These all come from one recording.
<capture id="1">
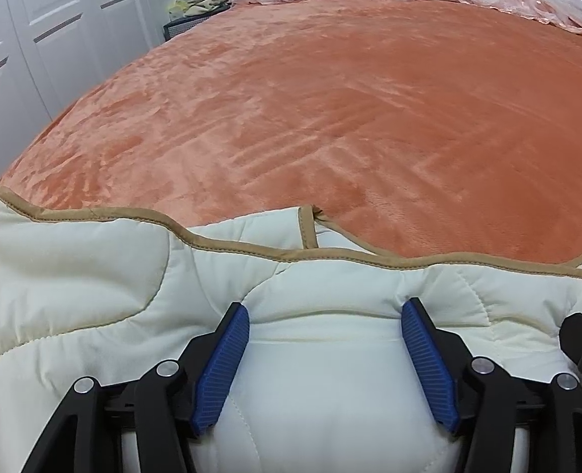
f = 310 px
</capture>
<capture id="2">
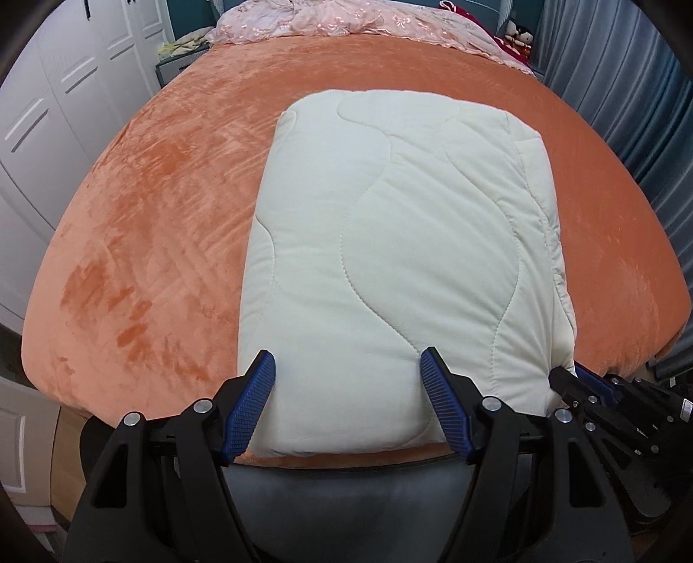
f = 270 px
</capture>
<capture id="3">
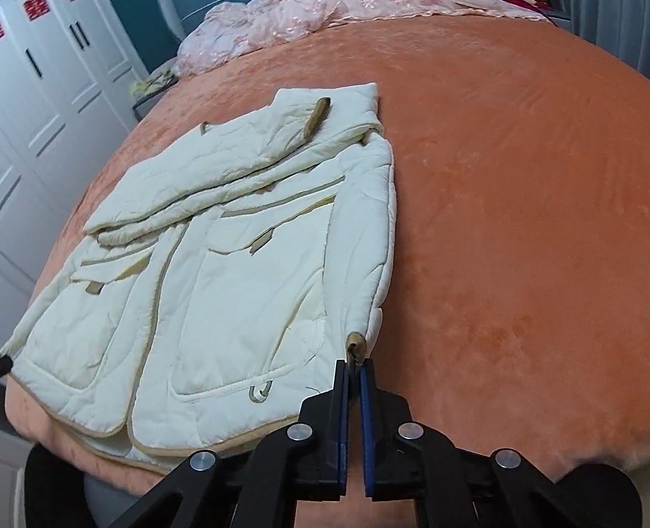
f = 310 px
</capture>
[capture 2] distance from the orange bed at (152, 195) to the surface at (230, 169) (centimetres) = 13.2
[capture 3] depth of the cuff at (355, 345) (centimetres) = 13.0
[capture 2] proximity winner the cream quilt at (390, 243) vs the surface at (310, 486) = cream quilt at (390, 243)
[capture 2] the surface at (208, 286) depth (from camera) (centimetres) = 24.5
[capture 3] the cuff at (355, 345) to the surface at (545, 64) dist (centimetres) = 73.2
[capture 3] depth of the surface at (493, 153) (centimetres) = 29.3
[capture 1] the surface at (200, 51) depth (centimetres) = 45.0
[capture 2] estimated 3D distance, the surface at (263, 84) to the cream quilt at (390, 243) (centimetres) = 60.3
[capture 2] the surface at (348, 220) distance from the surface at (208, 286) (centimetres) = 17.5
